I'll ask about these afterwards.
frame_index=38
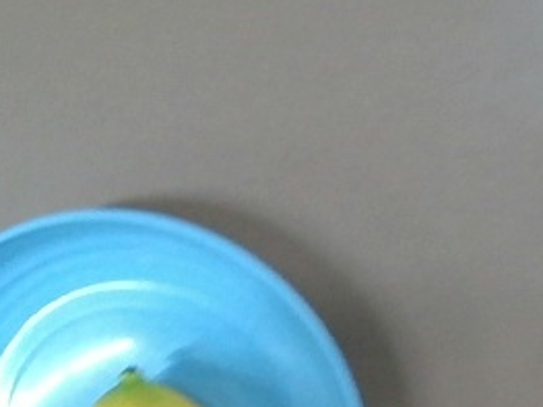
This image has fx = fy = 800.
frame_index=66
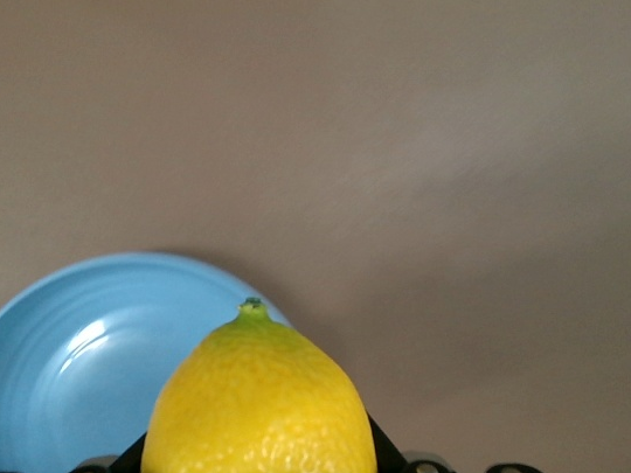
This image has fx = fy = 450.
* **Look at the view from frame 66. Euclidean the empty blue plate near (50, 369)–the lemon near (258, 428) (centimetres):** 19
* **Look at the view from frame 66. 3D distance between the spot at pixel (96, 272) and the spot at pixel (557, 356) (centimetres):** 27
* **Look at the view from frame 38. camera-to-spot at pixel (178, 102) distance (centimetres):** 32
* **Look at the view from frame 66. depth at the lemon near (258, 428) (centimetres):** 9
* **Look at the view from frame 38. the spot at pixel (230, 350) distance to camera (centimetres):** 31
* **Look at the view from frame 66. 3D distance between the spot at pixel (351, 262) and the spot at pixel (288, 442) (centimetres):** 17
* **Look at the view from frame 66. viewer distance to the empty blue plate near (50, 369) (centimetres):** 23
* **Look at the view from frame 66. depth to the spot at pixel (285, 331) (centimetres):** 12
